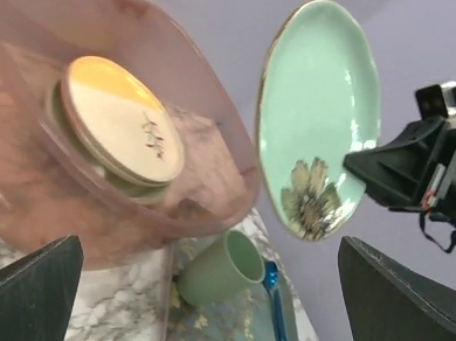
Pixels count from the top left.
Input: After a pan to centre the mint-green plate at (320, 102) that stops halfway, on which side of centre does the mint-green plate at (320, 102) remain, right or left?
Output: right
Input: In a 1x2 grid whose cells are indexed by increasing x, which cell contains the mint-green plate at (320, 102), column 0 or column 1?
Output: column 1
